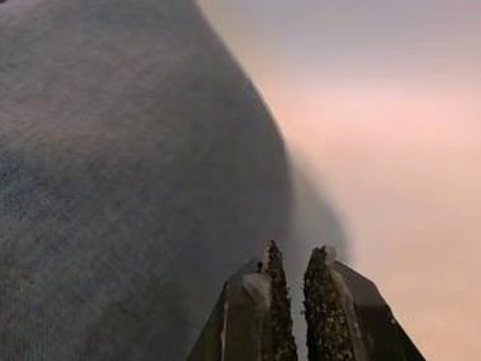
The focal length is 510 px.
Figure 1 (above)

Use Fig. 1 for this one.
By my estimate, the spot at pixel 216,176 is 21.8 cm from the camera.
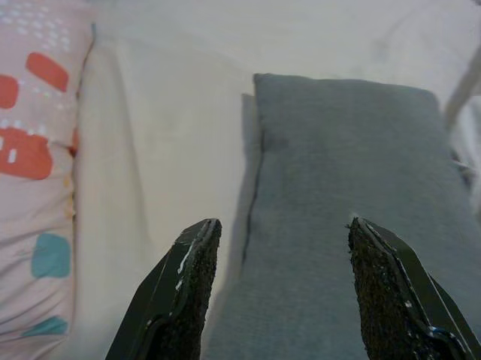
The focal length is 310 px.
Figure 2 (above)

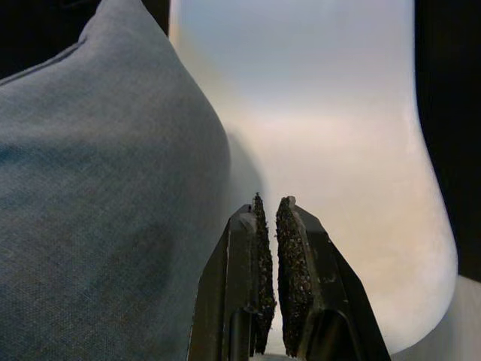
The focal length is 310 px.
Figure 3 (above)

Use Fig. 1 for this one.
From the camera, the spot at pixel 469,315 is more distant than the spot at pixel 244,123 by 8.6 cm.
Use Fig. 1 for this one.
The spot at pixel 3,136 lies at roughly 15.3 cm from the camera.
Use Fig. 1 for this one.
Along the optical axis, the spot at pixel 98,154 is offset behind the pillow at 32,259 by 3.1 cm.
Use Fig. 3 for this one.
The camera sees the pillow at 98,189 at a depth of 17.0 cm.
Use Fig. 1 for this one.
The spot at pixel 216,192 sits 21.4 cm from the camera.
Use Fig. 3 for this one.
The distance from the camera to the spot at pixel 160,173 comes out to 20.7 cm.
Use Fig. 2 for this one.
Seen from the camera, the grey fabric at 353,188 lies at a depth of 30.7 cm.
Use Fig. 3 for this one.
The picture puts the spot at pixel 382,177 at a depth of 41.9 cm.
